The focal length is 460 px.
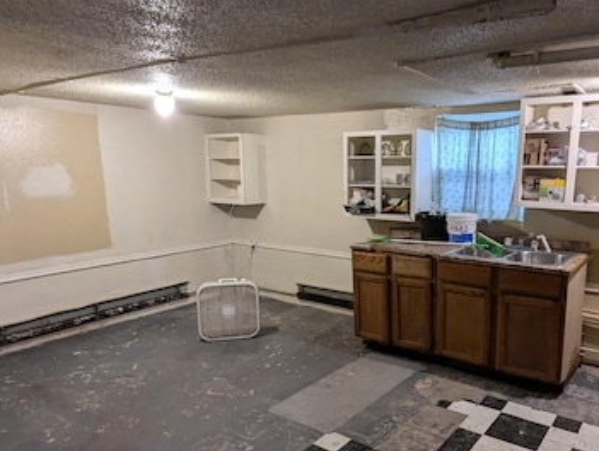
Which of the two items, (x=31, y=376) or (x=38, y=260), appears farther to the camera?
(x=38, y=260)

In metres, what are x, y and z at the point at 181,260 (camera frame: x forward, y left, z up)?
(5.37, 1.25, -0.41)

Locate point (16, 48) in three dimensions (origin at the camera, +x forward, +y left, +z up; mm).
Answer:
(2509, 1314, 834)

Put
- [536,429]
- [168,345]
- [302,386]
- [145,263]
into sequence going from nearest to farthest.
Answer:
[536,429]
[302,386]
[168,345]
[145,263]

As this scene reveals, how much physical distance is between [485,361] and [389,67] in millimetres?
2098

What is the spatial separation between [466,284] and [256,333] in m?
2.02

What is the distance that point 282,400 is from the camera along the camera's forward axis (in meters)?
3.01

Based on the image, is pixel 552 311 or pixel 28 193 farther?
pixel 28 193

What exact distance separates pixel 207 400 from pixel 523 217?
2774 mm

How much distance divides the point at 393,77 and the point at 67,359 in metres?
3.29

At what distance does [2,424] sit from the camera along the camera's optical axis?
3.01 meters

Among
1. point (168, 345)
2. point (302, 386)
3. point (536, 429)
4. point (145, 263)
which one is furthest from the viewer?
point (145, 263)

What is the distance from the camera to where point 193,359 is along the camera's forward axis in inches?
148

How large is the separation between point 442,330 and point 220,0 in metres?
2.62

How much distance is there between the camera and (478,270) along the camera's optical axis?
3.06 meters

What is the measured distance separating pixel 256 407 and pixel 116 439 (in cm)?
78

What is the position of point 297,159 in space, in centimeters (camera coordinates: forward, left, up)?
(508, -3, 70)

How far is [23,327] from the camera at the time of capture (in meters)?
4.22

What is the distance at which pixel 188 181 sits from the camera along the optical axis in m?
5.39

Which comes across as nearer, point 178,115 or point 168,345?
point 168,345

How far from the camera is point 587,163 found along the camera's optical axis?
9.90ft

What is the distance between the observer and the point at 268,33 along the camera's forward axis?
206 centimetres

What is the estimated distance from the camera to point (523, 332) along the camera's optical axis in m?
2.85
